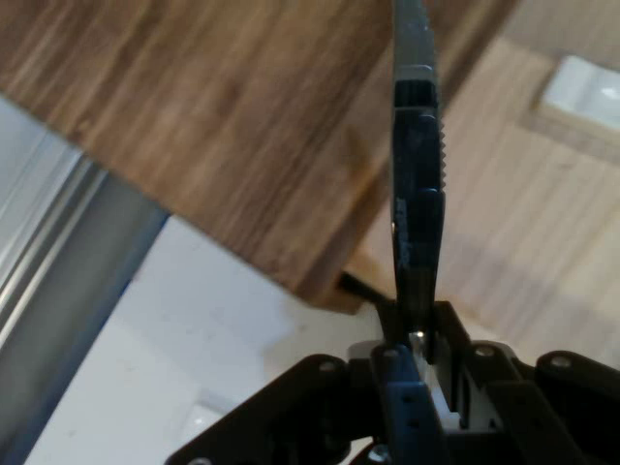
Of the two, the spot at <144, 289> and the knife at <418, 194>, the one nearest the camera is the knife at <418, 194>.
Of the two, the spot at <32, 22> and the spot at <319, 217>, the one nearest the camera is the spot at <319, 217>.
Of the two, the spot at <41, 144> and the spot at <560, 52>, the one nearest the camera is the spot at <560, 52>.
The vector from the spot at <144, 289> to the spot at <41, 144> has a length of 18.9 cm.
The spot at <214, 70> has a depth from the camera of 39.2 cm.
